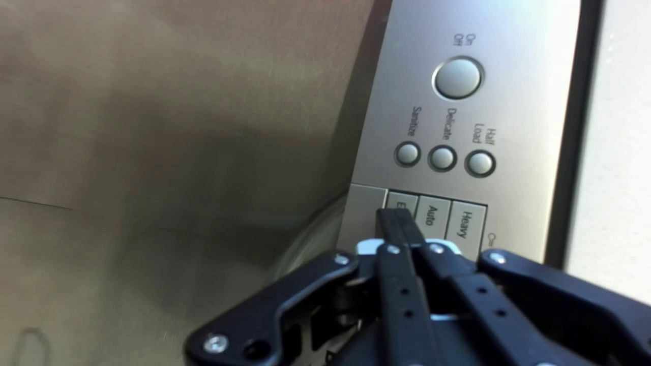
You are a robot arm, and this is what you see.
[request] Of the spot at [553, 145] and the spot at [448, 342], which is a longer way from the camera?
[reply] the spot at [553, 145]
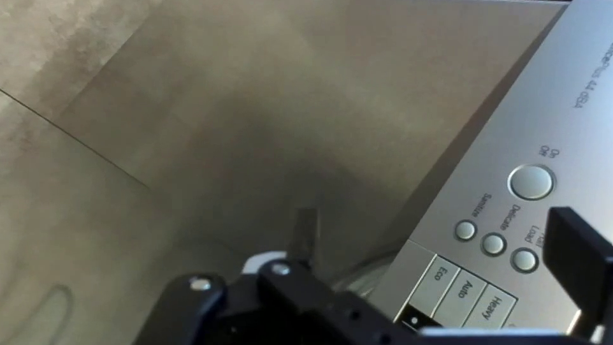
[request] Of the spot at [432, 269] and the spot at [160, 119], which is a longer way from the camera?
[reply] the spot at [160, 119]
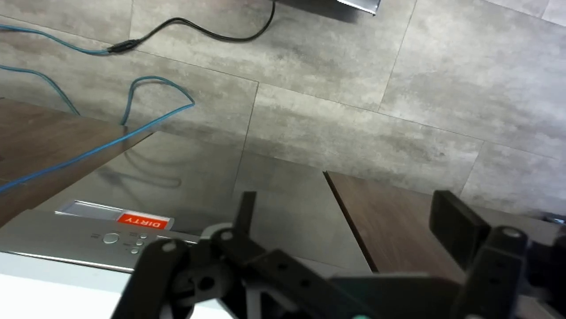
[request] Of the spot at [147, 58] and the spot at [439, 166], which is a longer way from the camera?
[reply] the spot at [439, 166]
